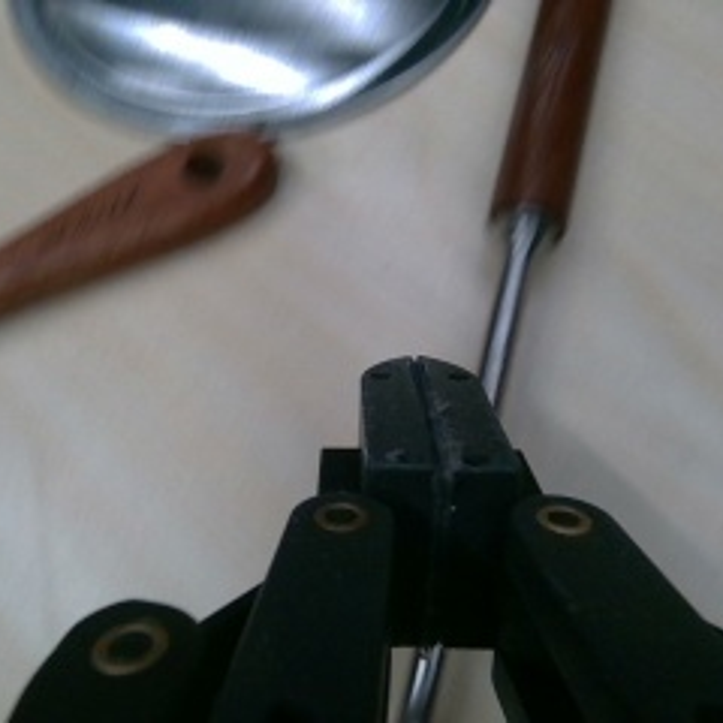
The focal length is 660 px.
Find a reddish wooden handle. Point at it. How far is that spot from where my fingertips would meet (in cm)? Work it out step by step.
Where the fingertips would meet: at (400, 399), depth ≈ 11.2 cm
Reddish wooden handle: at (555, 91), depth ≈ 15.6 cm
Forward = object depth - fingertip depth = 15.6 - 11.2 = 4.4 cm
Right of the fingertips ≈ 4.1 cm
Down from the fingertips ≈ -7.1 cm
Total distance = √(forward² + right² + down²) = √(4.4² + 4.1² + (-7.1)²) = 9.3 cm
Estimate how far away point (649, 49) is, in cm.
16.9
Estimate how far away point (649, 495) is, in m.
0.134
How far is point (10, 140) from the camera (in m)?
0.177
